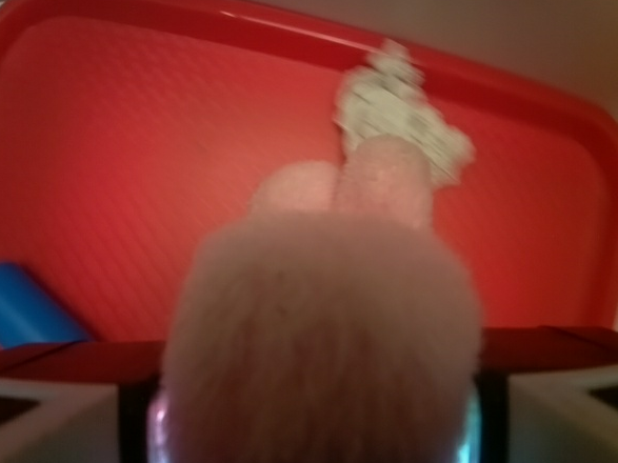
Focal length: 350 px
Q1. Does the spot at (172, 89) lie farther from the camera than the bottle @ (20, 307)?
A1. Yep

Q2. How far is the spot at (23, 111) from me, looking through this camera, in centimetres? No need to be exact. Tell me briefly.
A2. Looks like 21cm.

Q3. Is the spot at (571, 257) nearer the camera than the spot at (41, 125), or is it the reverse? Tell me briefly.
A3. The spot at (41, 125), it seems.

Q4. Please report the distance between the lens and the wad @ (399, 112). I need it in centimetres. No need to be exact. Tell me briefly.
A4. Close to 23cm.

